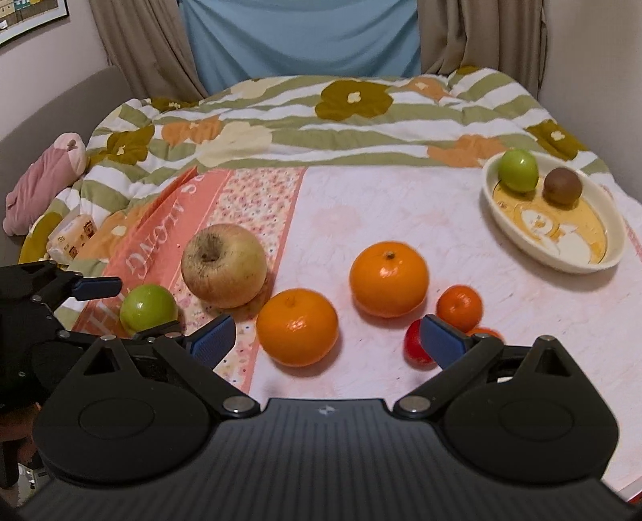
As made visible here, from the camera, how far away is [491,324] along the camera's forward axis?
21.1cm

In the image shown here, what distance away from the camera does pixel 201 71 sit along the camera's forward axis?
4.345 ft

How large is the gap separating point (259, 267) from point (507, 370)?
19.3 cm

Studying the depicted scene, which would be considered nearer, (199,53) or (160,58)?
(160,58)

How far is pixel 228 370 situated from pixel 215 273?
0.256ft

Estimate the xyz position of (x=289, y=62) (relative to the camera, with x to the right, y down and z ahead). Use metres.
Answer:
(-0.179, -0.929, 1.302)

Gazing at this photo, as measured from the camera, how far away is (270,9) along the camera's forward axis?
3.586ft

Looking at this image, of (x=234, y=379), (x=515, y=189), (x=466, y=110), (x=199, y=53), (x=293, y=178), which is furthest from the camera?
(x=199, y=53)

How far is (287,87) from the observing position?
3.390 ft

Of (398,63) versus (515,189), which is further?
(398,63)

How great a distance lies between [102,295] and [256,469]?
22.4 cm

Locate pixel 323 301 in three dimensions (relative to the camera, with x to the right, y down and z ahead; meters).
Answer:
(-0.001, 0.038, 0.206)

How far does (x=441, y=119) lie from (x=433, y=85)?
1.264 ft

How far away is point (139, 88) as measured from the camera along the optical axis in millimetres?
1217

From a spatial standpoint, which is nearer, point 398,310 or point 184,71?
point 398,310

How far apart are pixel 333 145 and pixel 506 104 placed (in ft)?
2.243

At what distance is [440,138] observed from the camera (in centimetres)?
73.9

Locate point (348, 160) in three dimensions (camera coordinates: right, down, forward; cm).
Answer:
(5.8, -21.1, 71.6)

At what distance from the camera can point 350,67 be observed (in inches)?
51.64

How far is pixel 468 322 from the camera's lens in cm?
19.4

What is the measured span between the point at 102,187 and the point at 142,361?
3.009 feet

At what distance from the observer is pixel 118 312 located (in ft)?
0.730

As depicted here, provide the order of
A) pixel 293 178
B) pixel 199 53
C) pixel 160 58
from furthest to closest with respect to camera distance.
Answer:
1. pixel 199 53
2. pixel 160 58
3. pixel 293 178
